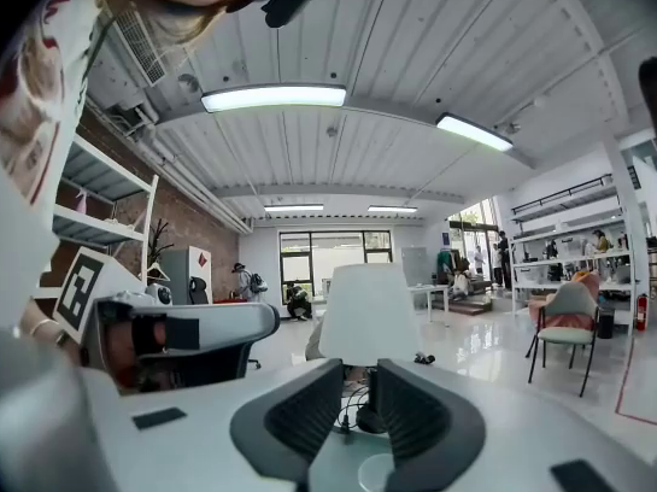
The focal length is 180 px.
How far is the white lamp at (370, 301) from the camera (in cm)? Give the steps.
Real size ≈ 17.0 cm
Edge pixels: (370, 264), (370, 365)
Apparent size = 365 - 264 = 101 px
Depth = focal length × real size / apparent size = 180 × 17.0 / 101 = 30.3 cm
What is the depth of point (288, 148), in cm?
227.0
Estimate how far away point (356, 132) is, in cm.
208.5
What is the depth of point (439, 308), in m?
4.792
